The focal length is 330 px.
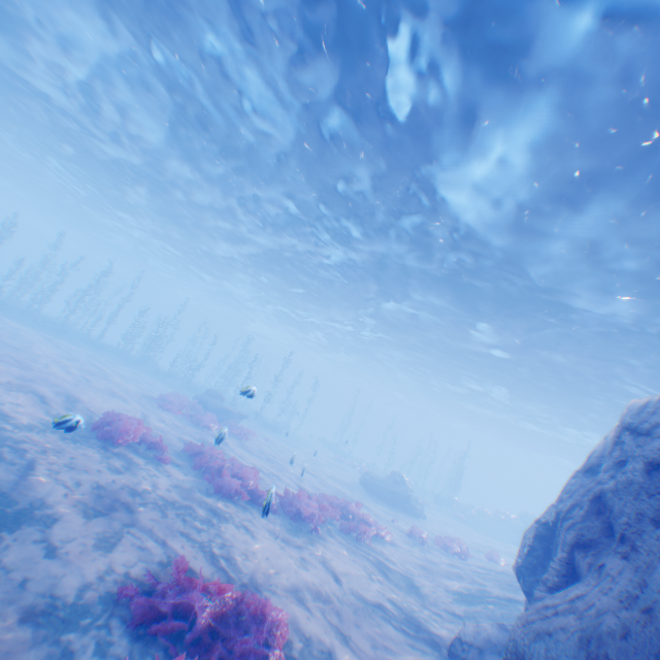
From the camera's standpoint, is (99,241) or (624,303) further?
(99,241)

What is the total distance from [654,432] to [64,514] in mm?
10449

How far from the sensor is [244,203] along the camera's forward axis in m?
20.0

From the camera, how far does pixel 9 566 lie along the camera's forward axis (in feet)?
15.7

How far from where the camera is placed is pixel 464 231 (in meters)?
13.8

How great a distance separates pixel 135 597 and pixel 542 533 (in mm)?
8487

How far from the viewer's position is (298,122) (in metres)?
12.4

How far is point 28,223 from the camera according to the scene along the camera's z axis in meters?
70.0

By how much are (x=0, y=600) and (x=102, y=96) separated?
811 inches

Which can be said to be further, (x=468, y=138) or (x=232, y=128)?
(x=232, y=128)

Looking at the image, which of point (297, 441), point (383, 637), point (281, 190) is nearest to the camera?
point (383, 637)

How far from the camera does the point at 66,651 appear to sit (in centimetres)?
418

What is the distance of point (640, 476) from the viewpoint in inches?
204

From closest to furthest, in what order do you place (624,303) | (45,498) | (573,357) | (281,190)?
(45,498) → (624,303) → (281,190) → (573,357)

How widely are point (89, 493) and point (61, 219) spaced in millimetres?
59292

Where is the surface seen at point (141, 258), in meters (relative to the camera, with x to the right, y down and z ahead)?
(-28.57, -10.88, 50.09)

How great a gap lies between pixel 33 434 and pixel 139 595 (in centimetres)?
578

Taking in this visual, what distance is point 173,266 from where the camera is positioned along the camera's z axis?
4541 cm

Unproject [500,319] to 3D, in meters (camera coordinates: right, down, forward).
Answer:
(9.89, -0.63, 19.12)

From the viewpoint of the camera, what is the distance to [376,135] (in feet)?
37.4

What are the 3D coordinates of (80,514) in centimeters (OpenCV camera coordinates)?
(-473, 350, 627)

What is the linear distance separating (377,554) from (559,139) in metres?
14.1

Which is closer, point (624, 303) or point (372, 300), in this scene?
point (624, 303)
